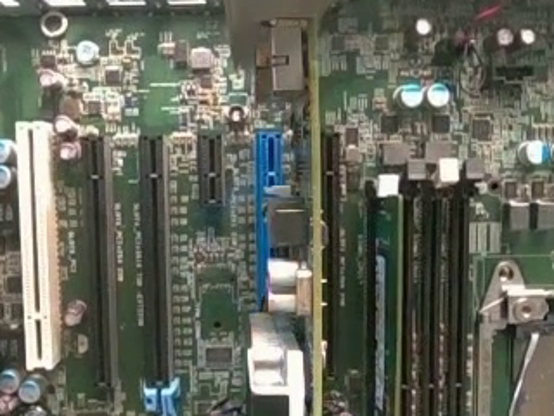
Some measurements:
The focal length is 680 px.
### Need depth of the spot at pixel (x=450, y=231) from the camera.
It's about 9.8 inches away.

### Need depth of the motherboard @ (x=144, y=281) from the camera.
It's about 9.6 inches away.

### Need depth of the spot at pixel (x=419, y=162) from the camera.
It's about 9.2 inches away.

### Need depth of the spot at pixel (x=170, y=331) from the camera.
It's about 9.6 inches away.

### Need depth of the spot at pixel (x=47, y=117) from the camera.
It's about 9.4 inches away.

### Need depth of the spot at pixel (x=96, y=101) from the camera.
It's about 9.4 inches away.

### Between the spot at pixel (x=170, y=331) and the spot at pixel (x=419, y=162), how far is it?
4.2 inches

